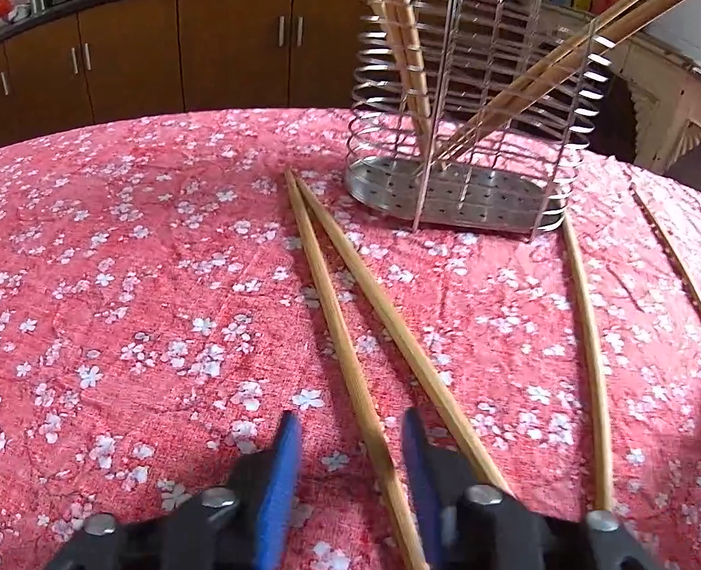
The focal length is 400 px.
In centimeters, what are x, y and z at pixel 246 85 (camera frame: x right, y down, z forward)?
(-35.2, -69.0, 121.4)

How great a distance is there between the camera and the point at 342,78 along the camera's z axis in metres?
1.230

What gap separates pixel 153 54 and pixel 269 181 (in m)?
1.259

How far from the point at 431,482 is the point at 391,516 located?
0.139ft

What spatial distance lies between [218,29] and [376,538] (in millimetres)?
1383

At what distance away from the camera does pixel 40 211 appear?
8.17 inches

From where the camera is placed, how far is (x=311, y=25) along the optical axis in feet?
3.548

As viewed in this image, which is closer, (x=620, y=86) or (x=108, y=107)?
(x=620, y=86)

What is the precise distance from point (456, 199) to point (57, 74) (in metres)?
1.561

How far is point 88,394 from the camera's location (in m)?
0.126

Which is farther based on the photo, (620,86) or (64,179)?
(620,86)

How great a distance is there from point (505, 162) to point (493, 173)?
0.036 meters

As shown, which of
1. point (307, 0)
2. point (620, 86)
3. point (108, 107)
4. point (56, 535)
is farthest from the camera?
point (108, 107)

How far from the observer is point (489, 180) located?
265 millimetres

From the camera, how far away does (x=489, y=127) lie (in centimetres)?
22.7

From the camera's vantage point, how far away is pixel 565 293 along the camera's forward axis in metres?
0.194

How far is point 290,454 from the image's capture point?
0.099m

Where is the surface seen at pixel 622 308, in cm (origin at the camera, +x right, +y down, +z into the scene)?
(15.8, 1.0, 19.2)

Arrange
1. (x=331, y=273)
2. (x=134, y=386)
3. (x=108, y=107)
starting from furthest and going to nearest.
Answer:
(x=108, y=107)
(x=331, y=273)
(x=134, y=386)

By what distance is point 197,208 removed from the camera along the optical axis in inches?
8.40

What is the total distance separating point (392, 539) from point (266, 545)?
5.8 centimetres

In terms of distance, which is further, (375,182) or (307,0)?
(307,0)

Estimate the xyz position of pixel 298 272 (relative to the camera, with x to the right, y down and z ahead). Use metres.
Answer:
(-0.024, -0.006, 0.183)
